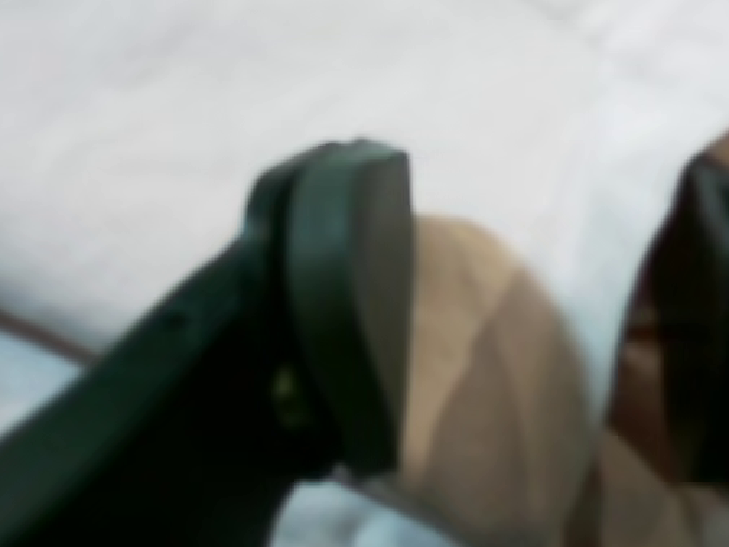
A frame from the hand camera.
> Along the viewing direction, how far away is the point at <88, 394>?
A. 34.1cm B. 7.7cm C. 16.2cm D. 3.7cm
B
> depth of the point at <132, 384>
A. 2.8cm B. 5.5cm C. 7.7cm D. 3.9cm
C
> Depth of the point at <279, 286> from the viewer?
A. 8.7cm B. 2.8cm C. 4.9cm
A
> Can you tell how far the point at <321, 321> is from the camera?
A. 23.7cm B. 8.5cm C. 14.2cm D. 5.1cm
B
